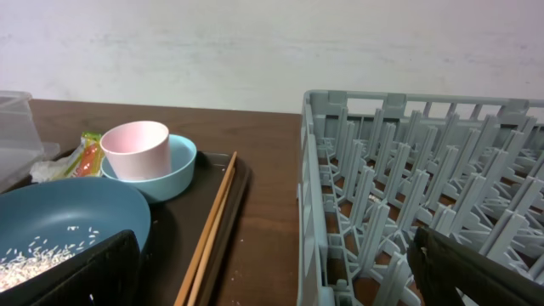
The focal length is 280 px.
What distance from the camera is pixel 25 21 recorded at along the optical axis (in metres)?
0.587

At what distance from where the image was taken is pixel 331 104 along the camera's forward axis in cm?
46.0

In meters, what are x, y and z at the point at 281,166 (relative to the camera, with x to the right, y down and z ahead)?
(0.020, 0.023, 0.440)

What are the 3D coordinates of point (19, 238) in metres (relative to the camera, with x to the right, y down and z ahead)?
(-0.267, 0.093, 0.292)

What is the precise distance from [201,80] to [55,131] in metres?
0.300

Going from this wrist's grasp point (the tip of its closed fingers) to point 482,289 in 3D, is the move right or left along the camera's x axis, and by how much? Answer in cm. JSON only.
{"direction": "right", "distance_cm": 5.0}

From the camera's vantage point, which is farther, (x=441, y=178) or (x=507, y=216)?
(x=441, y=178)

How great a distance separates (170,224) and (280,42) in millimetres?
404

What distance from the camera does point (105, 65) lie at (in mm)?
615

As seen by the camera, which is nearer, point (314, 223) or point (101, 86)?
point (314, 223)

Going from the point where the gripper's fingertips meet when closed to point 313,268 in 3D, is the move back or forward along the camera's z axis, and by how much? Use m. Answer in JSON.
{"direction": "forward", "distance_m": 0.081}

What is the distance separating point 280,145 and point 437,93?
35.1 cm

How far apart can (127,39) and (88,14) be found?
0.086 metres

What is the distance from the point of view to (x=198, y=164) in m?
0.432

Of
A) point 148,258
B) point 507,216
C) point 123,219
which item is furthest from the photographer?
point 123,219

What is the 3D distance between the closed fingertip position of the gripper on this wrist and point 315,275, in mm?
84

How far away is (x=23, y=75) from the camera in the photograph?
0.650m

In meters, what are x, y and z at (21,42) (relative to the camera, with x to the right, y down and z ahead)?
(-0.552, -0.244, 0.610)

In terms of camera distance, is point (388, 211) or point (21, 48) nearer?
point (388, 211)

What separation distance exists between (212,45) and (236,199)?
357 mm

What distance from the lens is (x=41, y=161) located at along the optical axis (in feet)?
1.407

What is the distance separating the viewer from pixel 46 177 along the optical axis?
35.7 centimetres

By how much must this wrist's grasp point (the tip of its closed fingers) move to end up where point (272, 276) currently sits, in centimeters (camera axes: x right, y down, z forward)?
(0.3, 8.9, 17.7)

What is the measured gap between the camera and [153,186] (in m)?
0.325

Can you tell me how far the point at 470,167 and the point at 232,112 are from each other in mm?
453

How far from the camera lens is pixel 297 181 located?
0.404 metres

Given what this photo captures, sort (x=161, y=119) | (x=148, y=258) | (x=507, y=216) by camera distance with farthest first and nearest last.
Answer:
(x=161, y=119) > (x=148, y=258) > (x=507, y=216)
